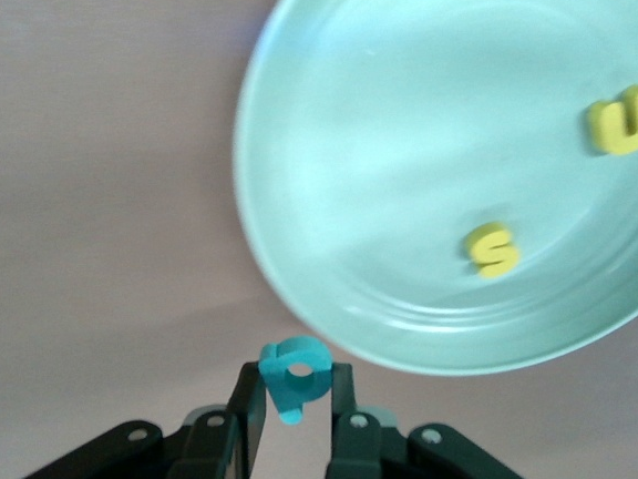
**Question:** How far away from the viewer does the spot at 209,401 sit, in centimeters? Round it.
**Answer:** I'd estimate 24 centimeters.

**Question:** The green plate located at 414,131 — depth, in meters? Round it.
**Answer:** The green plate located at 414,131 sits about 0.17 meters away.

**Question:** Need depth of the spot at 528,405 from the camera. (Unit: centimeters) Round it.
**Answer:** The camera is 25 centimeters from the spot at 528,405.

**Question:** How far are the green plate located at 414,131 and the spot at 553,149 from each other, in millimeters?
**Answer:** approx 59 millimeters

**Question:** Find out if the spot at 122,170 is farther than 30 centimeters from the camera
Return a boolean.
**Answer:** False

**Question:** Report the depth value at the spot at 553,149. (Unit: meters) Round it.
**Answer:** The depth is 0.17 meters.

